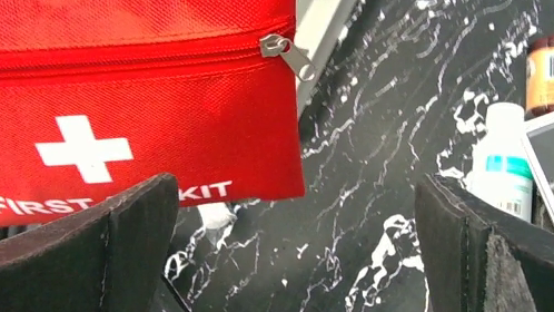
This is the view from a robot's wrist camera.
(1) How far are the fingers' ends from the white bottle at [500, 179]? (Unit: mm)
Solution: The white bottle at [500, 179] is located 218mm from the end effector's fingertips.
